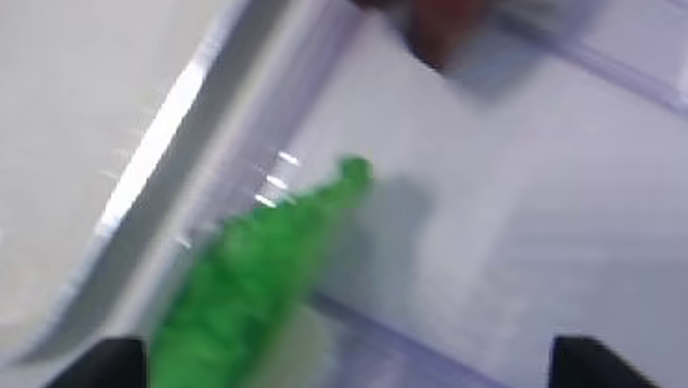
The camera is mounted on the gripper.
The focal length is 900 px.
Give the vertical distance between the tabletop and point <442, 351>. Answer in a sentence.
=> Its height is 0 millimetres.
